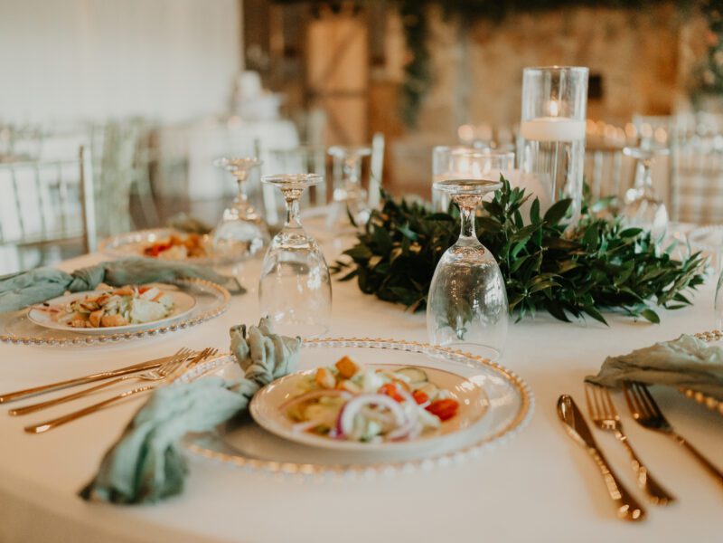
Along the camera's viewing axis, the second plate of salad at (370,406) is 98.5 centimeters out.
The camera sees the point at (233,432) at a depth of 100.9 centimeters.
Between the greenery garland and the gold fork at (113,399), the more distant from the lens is the greenery garland.
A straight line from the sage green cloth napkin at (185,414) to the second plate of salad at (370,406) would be 15.8 centimeters long.
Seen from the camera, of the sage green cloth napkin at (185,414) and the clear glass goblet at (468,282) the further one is the clear glass goblet.
